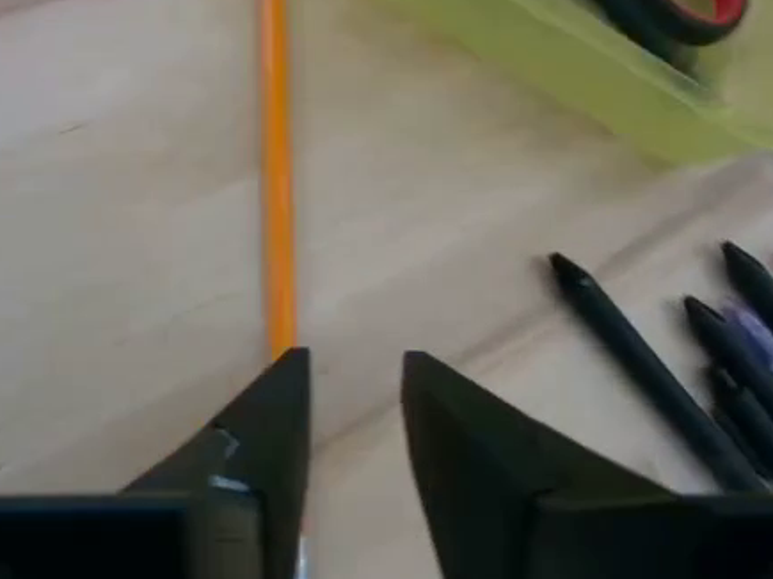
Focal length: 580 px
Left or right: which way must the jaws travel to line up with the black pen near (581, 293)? Right for the black pen near (581, 293).
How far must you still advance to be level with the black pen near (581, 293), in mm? About 72 mm.
